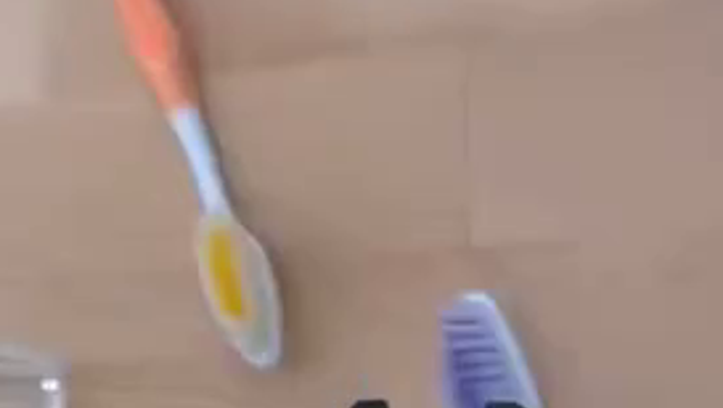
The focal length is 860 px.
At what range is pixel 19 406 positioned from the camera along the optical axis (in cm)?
19.0

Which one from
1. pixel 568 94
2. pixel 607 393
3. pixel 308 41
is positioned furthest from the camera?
pixel 308 41

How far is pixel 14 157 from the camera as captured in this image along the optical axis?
212 mm

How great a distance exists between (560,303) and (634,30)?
5.7cm

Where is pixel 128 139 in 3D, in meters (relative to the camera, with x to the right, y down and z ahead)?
(-0.054, -0.015, 0.203)

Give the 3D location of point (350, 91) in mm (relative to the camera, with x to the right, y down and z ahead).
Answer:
(-2, -24, 190)

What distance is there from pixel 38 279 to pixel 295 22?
0.274 ft

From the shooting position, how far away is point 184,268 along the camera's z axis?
0.19 meters

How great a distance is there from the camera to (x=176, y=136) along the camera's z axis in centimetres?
20.0

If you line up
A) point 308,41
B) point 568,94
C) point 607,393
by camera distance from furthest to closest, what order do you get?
point 308,41 > point 568,94 > point 607,393

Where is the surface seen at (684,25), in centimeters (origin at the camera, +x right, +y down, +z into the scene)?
(6.3, -3.5, 17.3)

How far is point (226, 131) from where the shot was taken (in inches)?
7.72

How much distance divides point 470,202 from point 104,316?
0.278 ft

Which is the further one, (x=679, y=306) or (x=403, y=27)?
(x=403, y=27)

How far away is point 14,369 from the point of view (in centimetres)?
19.4

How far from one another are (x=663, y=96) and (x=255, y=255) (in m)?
0.09

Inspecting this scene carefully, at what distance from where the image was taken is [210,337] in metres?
0.18

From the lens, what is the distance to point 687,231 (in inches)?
6.30

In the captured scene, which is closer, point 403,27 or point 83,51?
point 403,27

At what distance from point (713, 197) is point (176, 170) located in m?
0.11

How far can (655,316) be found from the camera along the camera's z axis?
0.16m

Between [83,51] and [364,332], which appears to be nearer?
[364,332]
